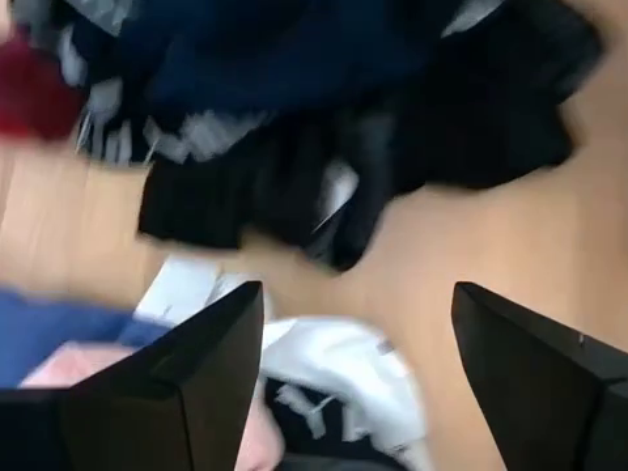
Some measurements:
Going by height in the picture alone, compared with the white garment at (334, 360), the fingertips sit higher.
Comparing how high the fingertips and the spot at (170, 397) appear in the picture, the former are higher.
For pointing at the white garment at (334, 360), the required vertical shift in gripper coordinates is down.
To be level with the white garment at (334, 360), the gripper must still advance 4.6 inches.
